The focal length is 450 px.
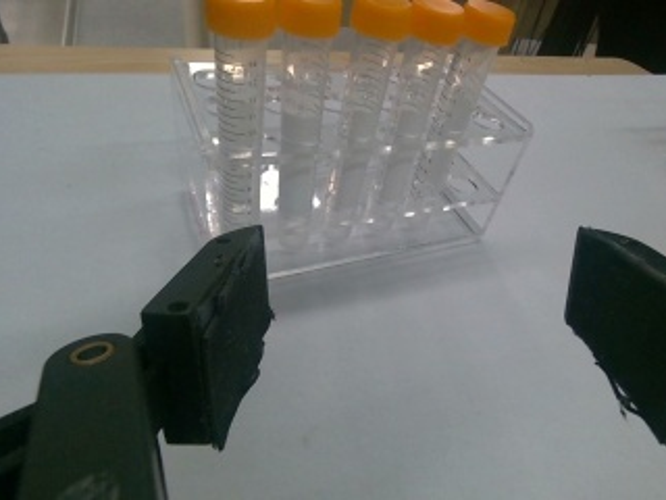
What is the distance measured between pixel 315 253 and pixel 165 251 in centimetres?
7.1

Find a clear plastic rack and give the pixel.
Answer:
[359, 246]

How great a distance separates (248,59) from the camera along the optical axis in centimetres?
14.5

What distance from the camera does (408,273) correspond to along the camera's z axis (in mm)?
232

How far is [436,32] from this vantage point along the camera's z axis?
0.531 ft

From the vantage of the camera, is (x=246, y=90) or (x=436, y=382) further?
(x=436, y=382)

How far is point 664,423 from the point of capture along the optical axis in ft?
0.23

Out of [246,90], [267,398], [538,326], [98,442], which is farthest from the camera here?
[538,326]

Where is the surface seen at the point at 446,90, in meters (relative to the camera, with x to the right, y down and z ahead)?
(0.049, -0.069, 0.192)

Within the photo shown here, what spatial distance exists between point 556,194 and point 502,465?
210mm

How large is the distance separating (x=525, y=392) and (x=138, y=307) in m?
0.17

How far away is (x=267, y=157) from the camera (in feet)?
0.58

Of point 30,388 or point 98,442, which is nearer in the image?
point 98,442

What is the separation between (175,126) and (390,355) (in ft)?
0.69

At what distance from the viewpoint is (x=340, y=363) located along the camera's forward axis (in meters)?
0.19

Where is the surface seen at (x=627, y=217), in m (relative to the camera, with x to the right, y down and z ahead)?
(0.207, -0.023, 0.300)

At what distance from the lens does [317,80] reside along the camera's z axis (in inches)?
6.29

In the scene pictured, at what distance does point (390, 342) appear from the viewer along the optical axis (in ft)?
0.66
